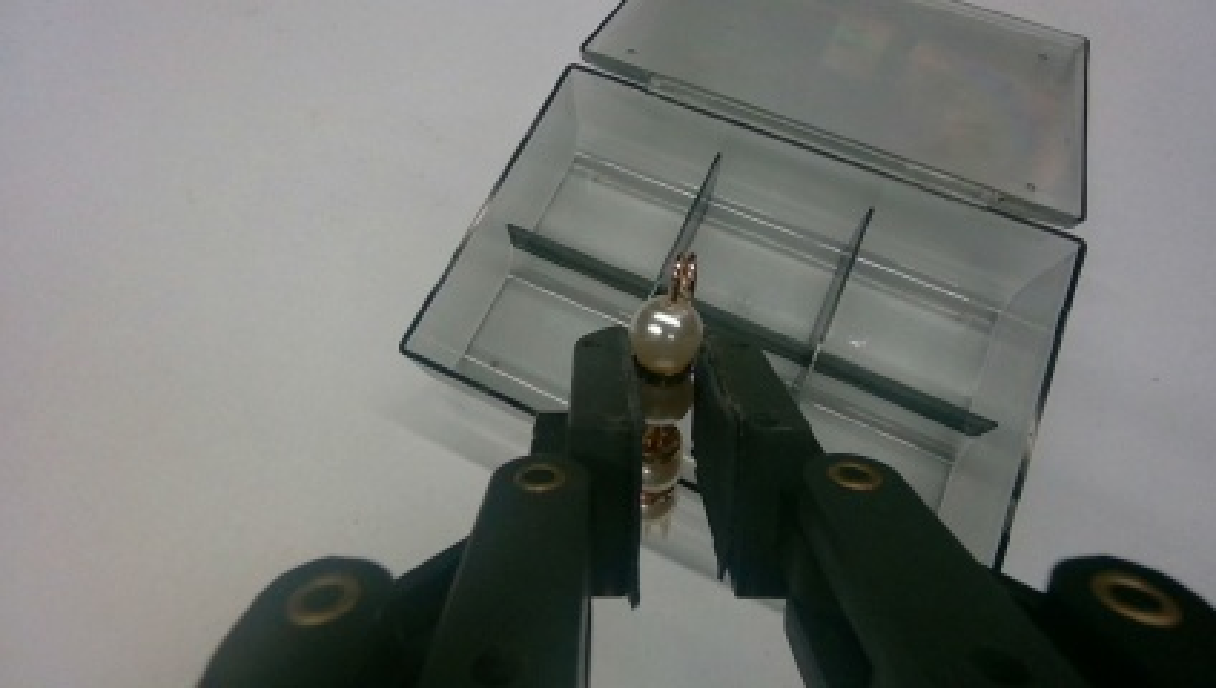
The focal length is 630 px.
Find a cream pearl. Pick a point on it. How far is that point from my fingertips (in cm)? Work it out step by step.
Where the fingertips would meet: at (656, 379), depth ≈ 11.2 cm
Cream pearl: at (663, 328), depth ≈ 10.0 cm
Forward = object depth - fingertip depth = 10.0 - 11.2 = -1.2 cm
Right of the fingertips ≈ 0.0 cm
Down from the fingertips ≈ -0.9 cm
Total distance = √(forward² + right² + down²) = √((-1.2)² + 0.0² + (-0.9)²) = 1.5 cm
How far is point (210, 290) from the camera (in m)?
0.256
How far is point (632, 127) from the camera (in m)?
0.244
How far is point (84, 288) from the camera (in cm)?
26.0
